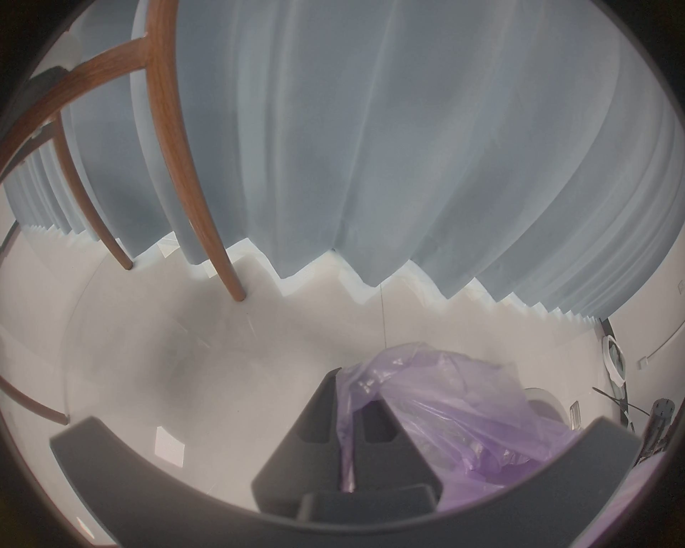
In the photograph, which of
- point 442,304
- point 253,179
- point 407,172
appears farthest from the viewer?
point 442,304

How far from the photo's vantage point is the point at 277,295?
35.5 centimetres

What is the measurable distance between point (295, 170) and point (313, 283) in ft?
0.781

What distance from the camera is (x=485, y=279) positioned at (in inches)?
17.39

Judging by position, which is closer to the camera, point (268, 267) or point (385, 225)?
point (385, 225)

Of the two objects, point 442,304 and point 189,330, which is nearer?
point 189,330

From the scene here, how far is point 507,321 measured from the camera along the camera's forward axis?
1.451 ft

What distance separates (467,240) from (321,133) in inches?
12.17

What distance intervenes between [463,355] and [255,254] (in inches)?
21.01

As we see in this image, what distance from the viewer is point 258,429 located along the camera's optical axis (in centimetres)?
21.4

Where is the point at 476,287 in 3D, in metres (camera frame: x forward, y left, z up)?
(0.476, -0.398, -0.037)

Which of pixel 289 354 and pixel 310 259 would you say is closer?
pixel 289 354

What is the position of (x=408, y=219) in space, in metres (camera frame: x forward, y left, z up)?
(0.242, -0.092, 0.077)

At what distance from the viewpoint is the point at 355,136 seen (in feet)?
0.734

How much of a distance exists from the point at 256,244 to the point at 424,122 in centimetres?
36.1

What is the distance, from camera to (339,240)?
0.382 m

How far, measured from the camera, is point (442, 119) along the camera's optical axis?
145 millimetres

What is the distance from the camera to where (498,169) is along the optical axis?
215 mm

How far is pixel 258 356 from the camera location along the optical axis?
0.281 meters

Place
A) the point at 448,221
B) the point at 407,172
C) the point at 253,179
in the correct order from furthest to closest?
the point at 448,221 > the point at 253,179 > the point at 407,172

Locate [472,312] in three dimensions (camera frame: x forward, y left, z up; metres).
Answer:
(0.435, -0.353, -0.104)

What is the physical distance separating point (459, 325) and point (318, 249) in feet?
1.258

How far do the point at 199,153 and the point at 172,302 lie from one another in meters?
0.286
